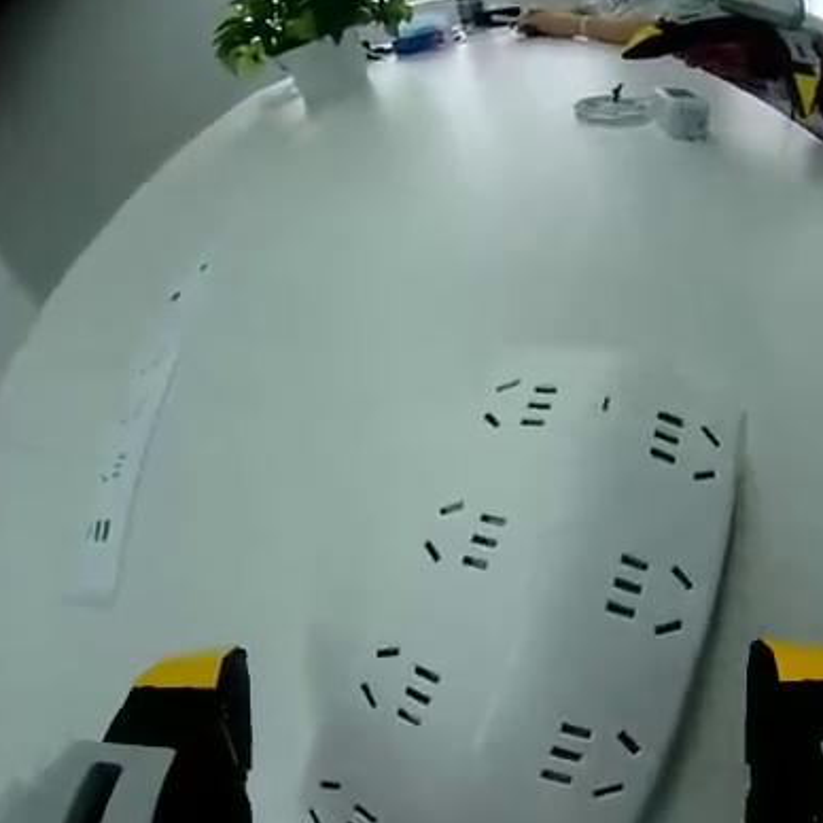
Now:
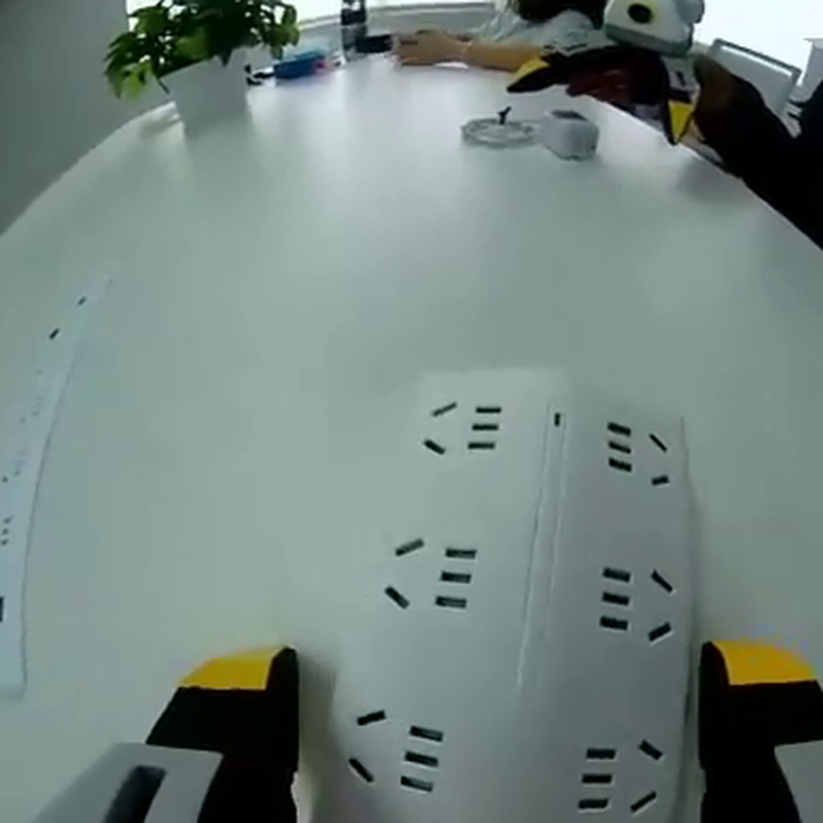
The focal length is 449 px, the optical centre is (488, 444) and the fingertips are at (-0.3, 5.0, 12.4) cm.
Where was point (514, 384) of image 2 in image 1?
[574, 367]
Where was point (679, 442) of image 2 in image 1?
[735, 438]
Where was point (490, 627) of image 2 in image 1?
[502, 592]
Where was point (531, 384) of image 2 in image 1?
[589, 368]
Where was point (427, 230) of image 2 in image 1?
[530, 208]
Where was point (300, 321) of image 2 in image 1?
[399, 294]
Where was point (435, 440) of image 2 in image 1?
[494, 413]
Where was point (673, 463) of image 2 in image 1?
[723, 459]
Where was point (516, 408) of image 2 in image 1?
[570, 390]
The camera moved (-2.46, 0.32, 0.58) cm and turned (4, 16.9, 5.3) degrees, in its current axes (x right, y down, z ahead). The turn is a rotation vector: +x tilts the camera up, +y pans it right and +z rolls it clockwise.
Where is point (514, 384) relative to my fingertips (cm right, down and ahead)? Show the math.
In image 1: (574, 367)
Lens distortion: small
With the camera's turn undone = (574, 367) rotated by (-4, -16.9, -5.3) degrees = (434, 398)
Shift in x = 434 - 514 = -80 px
Pixels from centre = 434 - 488 = -54 px
Depth = (focal length · move right - pixels from centre · move ahead) / shift = (449 · (-2.46) - (-54) · 0.58) / (-80) = (-1104.54 - (-31.32)) / (-80) = -1073.22 / (-80) = 13.4 cm
Right of the camera = (x - centre x) · depth / focal length = (514 - 488) · 13.4 / 449 = 0.8 cm
Down from the camera = (y - centre y) · depth / focal length = (384 - 444) · 13.4 / 449 = -1.8 cm
Offset = (right, down, depth) - fingertips = (0.8, -1.8, 13.4) - (-0.3, 5.0, 12.4) = (1.1, -6.8, 1.0) cm
Between the fingers? no
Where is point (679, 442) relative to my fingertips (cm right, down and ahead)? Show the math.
In image 1: (735, 438)
Lens distortion: too large to triangulate
Depth ≈ 13.6 cm
Right of the camera ≈ 6.2 cm
Down from the camera ≈ -0.1 cm
Offset = (right, down, depth) - fingertips = (6.2, -0.1, 13.6) - (-0.3, 5.0, 12.4) = (6.5, -5.1, 1.2) cm
Between the fingers? no
